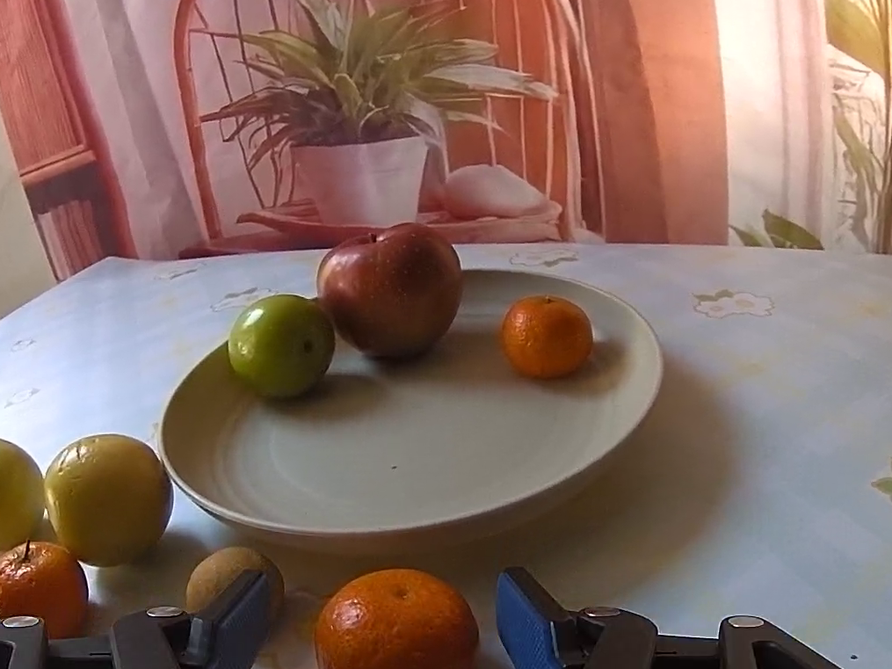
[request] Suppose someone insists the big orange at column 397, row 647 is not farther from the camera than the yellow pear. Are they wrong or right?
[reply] Right.
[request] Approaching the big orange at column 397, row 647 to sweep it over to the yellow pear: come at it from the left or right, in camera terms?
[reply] Right.
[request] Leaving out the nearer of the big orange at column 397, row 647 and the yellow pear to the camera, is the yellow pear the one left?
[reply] Yes.
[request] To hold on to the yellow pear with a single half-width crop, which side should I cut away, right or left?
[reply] Right.
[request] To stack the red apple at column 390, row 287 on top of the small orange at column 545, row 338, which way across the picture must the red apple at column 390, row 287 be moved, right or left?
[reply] Right.
